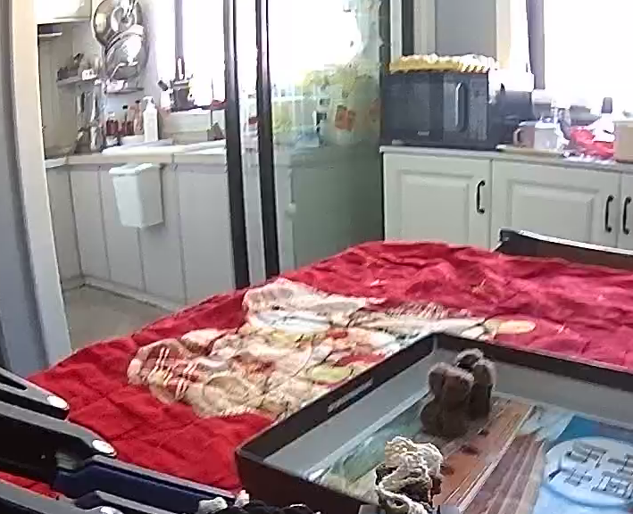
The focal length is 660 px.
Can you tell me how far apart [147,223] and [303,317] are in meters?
2.562

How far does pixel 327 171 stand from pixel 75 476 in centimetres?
226.3

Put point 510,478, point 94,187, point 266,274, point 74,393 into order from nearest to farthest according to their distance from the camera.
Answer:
point 510,478 < point 74,393 < point 266,274 < point 94,187

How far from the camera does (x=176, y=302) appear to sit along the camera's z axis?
10.348ft

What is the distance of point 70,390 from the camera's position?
527 mm

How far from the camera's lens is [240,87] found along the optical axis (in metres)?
2.086

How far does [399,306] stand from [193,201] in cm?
231.7

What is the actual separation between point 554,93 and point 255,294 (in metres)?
1.886

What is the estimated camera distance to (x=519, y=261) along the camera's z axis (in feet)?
2.592

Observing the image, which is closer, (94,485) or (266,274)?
(94,485)

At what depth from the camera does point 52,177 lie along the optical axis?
3716 mm

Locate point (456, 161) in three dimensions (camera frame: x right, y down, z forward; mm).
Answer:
(463, -327, 2199)

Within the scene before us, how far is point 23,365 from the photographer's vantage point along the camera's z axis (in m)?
1.563

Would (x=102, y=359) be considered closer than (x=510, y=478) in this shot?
No

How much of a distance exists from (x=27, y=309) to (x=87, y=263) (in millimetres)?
2290

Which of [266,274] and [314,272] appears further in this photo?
[266,274]

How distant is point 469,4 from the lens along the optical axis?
245.7 cm

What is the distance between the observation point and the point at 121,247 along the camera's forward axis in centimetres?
342.6

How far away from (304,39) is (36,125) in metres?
1.055

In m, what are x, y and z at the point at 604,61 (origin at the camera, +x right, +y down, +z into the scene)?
(1.026, -0.757, 2.223)

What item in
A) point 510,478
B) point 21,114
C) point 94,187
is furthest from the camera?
point 94,187

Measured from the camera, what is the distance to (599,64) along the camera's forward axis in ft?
7.344

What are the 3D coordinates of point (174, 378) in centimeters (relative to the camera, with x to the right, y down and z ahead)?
(-12.0, 9.8, 54.2)
